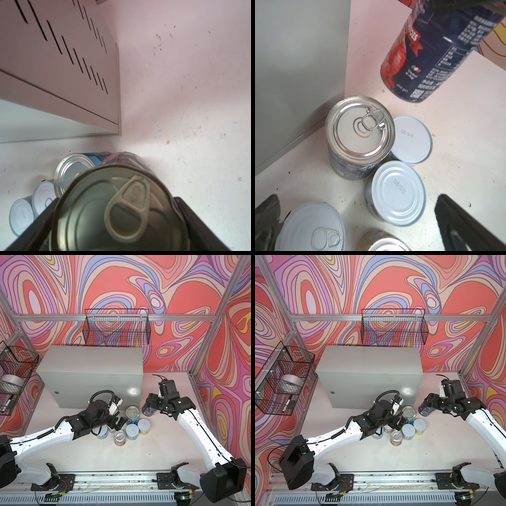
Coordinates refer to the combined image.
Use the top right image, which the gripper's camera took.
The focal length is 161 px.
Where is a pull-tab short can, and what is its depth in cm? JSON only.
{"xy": [310, 233], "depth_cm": 18.4}
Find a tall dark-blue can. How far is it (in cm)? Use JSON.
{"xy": [437, 54], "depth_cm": 13.8}
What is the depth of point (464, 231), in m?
0.070
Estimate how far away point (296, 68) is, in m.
0.165
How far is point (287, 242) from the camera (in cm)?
17.7
